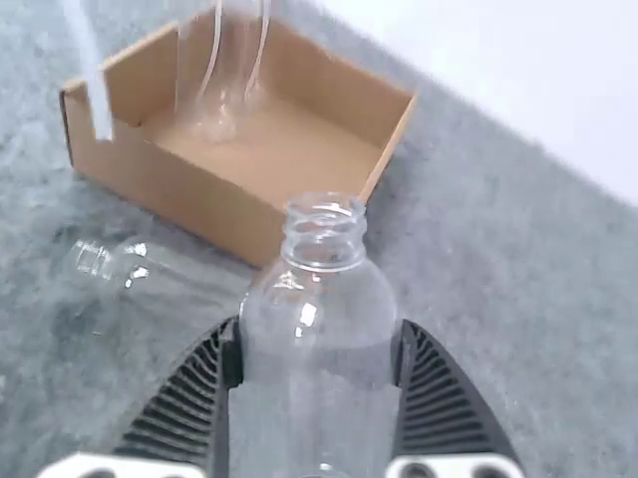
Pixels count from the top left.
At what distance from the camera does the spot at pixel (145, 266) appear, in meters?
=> 0.203 m.
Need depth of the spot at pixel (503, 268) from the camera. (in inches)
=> 10.4 in.
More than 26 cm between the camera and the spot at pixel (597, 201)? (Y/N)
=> Y.
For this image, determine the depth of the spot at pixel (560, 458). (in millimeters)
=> 208 mm.
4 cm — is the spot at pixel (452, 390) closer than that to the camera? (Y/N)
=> N.
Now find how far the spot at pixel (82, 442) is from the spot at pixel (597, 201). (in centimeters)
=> 34.6 cm.
